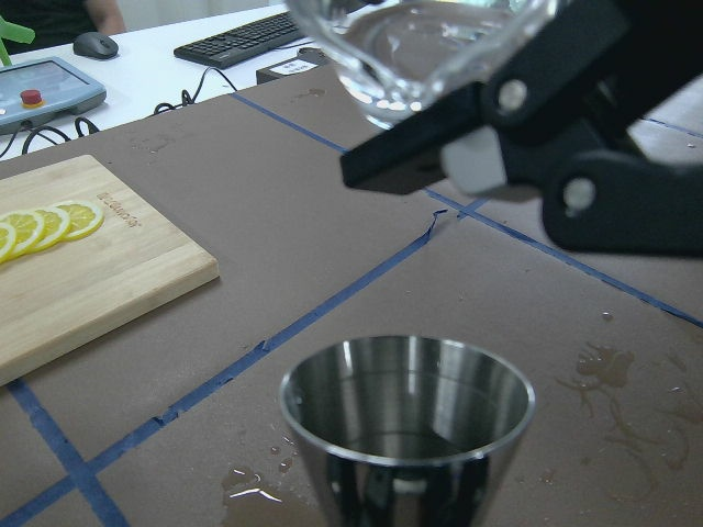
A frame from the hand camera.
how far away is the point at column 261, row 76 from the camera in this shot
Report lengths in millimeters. approx. 893 mm
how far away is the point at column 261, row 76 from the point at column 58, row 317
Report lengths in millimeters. approx. 655 mm
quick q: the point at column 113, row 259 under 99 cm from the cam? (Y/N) Y
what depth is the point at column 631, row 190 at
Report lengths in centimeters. approx. 7.2 cm
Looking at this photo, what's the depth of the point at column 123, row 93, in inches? approx. 37.6 in
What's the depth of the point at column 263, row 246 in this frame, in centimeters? approx. 45.6 cm
